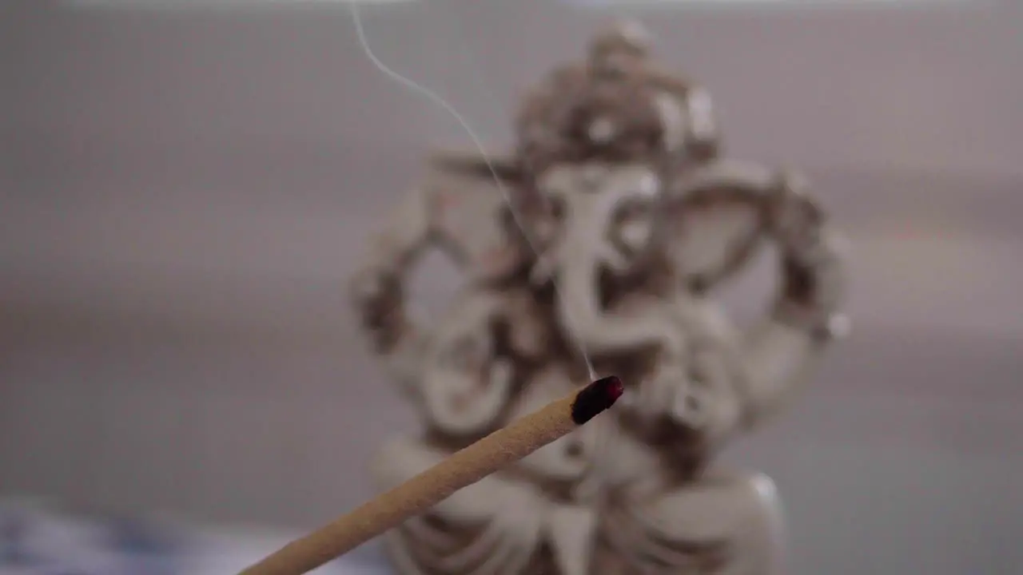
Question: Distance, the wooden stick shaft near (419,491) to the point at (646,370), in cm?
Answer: 7.7 centimeters

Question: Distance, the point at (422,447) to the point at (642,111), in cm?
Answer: 6.6 centimeters

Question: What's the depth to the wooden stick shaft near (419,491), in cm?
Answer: 16.2 centimeters

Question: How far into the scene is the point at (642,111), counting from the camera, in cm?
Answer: 23.8 centimeters

